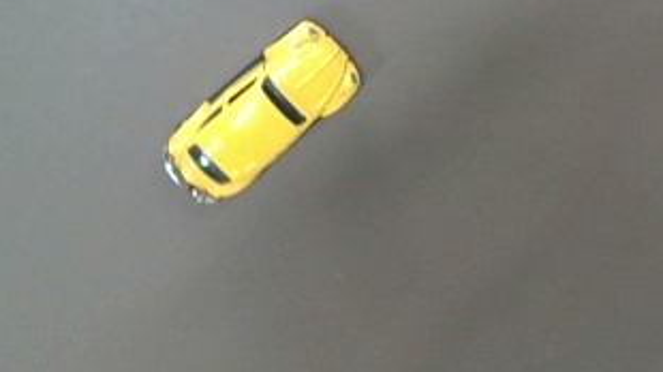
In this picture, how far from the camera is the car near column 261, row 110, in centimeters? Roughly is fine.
Its depth is about 42 cm.
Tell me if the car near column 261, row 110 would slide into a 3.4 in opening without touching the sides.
Yes
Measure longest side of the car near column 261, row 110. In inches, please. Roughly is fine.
It measures roughly 4 in.
